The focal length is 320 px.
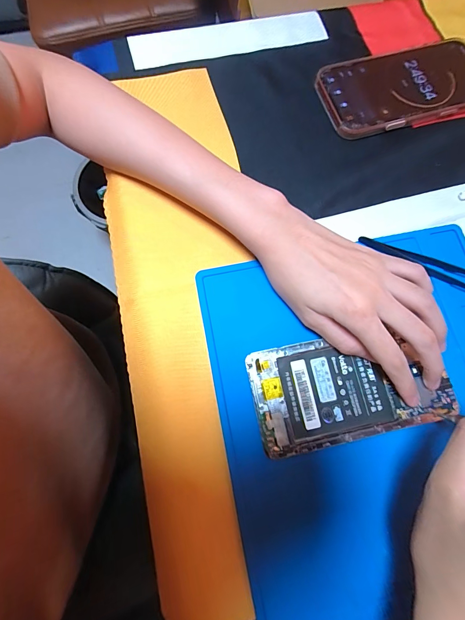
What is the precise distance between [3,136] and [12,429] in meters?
0.227

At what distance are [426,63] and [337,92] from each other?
0.318 ft

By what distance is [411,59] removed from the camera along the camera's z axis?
291 millimetres

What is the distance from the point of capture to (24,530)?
0.316 metres

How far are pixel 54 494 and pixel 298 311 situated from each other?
299mm

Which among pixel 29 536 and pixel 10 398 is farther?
pixel 29 536

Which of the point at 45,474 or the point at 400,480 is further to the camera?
the point at 45,474

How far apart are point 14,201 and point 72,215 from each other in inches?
7.49

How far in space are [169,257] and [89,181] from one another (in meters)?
0.702

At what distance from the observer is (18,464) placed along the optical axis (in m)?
0.297

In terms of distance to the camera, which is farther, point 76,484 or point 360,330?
point 76,484

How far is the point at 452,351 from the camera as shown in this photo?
0.251m

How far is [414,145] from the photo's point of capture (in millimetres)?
289

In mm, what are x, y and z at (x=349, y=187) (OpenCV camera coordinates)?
(104, -110, 273)

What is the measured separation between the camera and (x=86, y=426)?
1.154 ft

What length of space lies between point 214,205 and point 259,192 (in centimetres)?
3.4

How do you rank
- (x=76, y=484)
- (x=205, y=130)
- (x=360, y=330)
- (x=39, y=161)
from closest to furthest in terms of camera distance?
(x=360, y=330), (x=205, y=130), (x=76, y=484), (x=39, y=161)

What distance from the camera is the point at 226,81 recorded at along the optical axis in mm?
298

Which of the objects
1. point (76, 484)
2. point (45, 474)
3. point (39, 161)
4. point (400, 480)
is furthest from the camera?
point (39, 161)

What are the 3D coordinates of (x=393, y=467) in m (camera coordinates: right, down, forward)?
(0.110, 0.105, 0.233)

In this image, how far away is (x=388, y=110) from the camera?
0.918 feet

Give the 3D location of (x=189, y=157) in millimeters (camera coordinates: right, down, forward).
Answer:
(-31, -113, 227)

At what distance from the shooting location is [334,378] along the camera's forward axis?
239 millimetres
